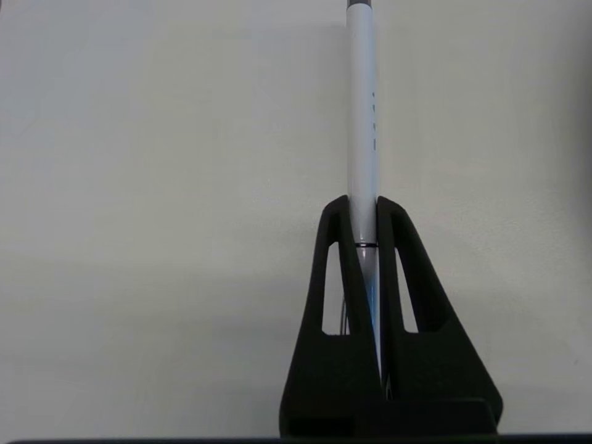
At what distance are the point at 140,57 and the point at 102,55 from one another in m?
0.017

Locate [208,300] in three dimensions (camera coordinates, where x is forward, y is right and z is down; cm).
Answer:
(14.9, -3.1, 2.9)

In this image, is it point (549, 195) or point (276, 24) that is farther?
point (276, 24)

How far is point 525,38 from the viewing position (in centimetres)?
14.4

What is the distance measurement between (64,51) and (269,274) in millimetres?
131

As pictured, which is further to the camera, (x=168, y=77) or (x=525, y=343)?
(x=168, y=77)

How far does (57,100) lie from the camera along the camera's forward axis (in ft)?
0.575

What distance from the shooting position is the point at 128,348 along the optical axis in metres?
0.151

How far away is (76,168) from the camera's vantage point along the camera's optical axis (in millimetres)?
168

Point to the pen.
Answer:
(362, 123)

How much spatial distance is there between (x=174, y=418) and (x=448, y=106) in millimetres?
151

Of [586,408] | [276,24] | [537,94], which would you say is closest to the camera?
[586,408]

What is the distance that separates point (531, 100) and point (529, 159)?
0.023 metres

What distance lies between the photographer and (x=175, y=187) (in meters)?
0.159

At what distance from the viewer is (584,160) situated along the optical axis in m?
0.133

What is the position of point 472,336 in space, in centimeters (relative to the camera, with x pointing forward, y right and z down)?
(13.0, 6.0, 3.9)

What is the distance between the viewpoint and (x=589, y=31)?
140 millimetres

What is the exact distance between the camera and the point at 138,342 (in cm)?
15.1
